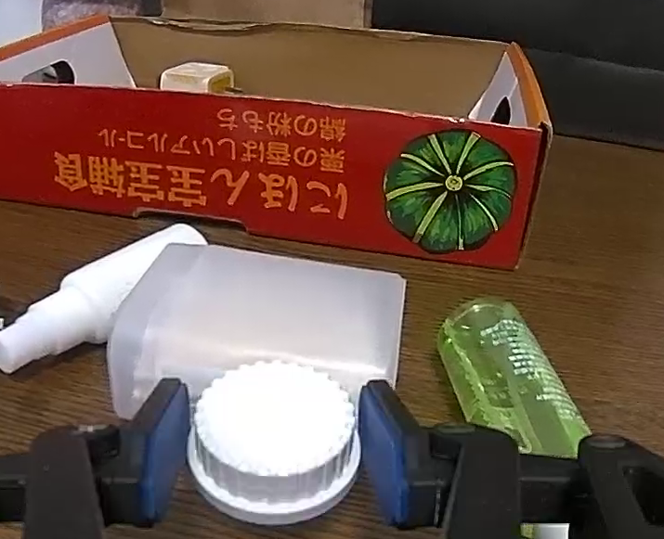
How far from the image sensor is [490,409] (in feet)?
0.660

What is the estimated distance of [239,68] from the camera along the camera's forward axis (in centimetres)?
52.2

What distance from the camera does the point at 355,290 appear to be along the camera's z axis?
0.217 m

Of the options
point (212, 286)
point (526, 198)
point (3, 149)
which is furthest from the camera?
point (3, 149)

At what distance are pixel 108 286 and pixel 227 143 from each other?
0.101 metres

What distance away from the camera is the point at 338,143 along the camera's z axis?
11.82 inches

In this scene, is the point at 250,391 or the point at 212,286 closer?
the point at 250,391

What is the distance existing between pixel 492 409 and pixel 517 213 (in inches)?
4.94

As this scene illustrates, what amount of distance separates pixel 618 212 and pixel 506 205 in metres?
0.131

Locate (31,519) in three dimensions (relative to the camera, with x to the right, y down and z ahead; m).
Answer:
(-0.033, 0.029, 0.069)

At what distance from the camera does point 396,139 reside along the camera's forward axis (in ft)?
0.966

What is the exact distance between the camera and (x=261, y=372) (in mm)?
150

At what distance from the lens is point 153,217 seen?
13.55 inches

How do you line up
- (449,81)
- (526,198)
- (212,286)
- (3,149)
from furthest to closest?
(449,81) > (3,149) > (526,198) > (212,286)

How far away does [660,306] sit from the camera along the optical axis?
0.297 meters

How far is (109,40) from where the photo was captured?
1.688 ft

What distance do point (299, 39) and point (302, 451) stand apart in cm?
42.5

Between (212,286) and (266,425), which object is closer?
(266,425)

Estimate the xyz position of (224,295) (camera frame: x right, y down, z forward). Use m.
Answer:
(-0.033, 0.008, 0.208)

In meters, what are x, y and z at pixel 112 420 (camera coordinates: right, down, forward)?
(-0.070, 0.049, 0.211)

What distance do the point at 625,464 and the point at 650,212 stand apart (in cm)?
35.0

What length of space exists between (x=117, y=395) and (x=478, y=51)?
1.265 feet

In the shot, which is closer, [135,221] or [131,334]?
[131,334]
